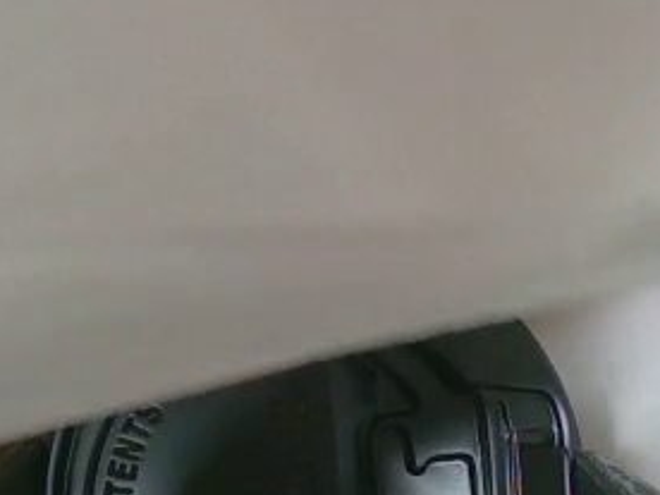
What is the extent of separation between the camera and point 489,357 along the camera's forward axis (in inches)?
5.64

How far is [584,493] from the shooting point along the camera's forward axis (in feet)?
0.43

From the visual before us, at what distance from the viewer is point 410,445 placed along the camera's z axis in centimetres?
14.0

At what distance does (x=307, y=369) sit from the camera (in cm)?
14.3

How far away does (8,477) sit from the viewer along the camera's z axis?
5.16 inches

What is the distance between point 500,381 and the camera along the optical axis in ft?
0.47

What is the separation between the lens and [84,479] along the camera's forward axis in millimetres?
134

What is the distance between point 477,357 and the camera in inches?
5.63
